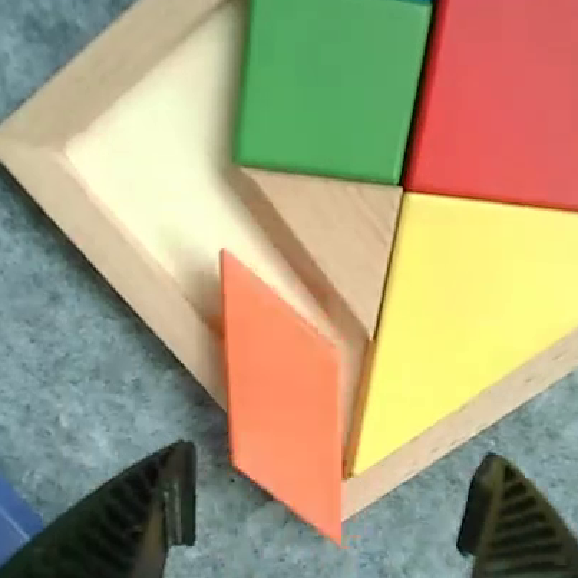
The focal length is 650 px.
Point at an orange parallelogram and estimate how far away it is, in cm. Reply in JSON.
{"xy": [280, 390], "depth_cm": 14.8}
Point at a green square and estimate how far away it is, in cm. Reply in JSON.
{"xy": [332, 81], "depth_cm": 12.9}
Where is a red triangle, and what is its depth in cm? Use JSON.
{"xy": [537, 111], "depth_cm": 13.1}
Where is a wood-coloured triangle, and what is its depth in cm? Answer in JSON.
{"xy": [342, 240], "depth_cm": 13.9}
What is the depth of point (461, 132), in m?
0.132
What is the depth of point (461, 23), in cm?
12.6
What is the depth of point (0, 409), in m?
0.158
